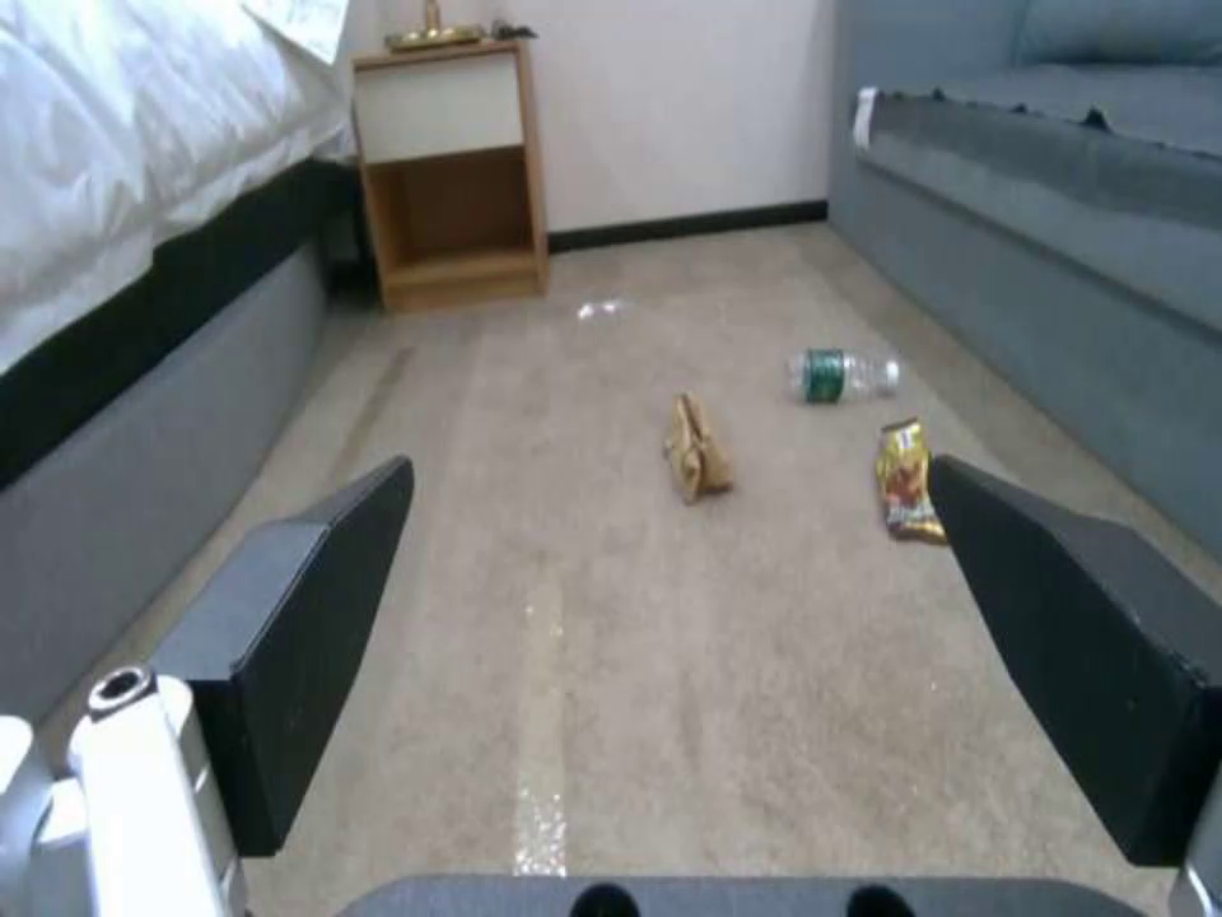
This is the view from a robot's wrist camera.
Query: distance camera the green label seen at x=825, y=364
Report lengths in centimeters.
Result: approximately 99.3 cm
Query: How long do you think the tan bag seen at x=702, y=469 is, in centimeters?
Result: approximately 15.1 cm
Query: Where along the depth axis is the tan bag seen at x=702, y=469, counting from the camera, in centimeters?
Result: approximately 83.6 cm
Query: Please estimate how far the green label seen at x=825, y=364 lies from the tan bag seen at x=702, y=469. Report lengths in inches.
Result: approximately 11.6 in
